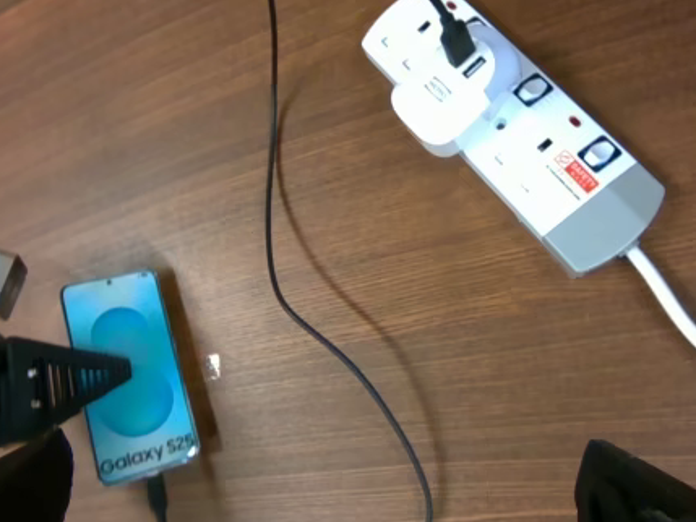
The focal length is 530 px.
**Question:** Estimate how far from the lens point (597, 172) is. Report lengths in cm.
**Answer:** 29.6 cm.

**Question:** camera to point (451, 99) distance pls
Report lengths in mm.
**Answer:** 292 mm.

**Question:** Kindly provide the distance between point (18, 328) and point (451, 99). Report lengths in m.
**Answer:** I get 0.416 m.

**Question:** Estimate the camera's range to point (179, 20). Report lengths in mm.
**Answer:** Roughly 433 mm.

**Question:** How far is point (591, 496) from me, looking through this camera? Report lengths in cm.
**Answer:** Looks like 9.1 cm.

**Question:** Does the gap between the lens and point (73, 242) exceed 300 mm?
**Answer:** Yes

